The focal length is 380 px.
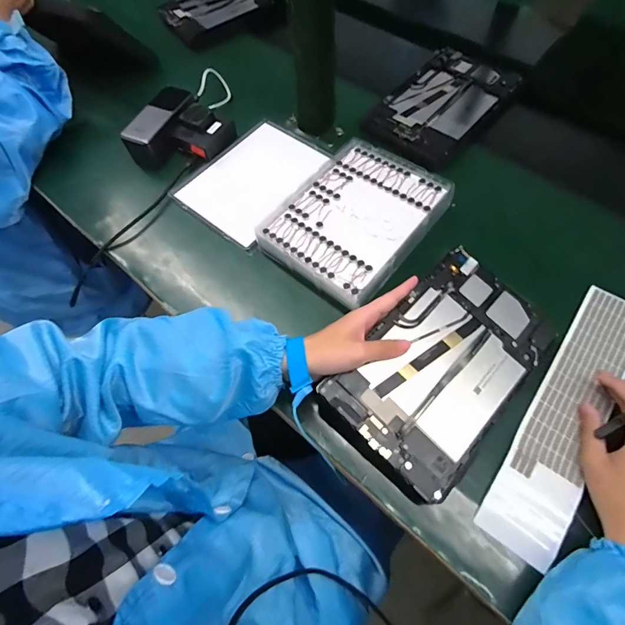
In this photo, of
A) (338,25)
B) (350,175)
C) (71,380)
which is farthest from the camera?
(338,25)

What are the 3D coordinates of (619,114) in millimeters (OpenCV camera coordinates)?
(586, -378, 720)

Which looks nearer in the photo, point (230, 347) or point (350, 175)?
point (230, 347)

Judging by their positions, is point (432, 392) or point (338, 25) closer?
point (432, 392)

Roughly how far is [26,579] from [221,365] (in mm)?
197

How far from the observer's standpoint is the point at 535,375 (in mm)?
418

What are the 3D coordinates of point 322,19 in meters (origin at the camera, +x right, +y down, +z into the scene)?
(0.014, -0.395, 0.508)

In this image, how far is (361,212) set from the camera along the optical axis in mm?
491

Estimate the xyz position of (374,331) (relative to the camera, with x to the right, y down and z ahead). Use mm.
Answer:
(65, 20, 397)

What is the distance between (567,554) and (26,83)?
908 millimetres

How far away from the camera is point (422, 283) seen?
16.63 inches

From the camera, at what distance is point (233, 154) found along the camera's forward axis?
24.11 inches

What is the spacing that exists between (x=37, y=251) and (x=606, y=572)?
39.80 inches

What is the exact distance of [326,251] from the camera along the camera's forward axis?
18.39 inches

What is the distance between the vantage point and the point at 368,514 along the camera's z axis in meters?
0.57

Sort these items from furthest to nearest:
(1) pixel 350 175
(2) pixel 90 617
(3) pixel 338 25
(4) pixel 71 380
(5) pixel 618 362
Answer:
1. (3) pixel 338 25
2. (1) pixel 350 175
3. (5) pixel 618 362
4. (4) pixel 71 380
5. (2) pixel 90 617

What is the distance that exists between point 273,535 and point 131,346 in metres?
0.27

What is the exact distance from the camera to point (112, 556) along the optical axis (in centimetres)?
28.1

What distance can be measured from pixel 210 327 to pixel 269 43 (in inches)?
27.36

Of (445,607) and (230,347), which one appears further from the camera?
(445,607)

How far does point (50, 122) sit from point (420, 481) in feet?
2.29

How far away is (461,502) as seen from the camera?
1.204 feet

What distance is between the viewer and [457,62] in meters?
0.66
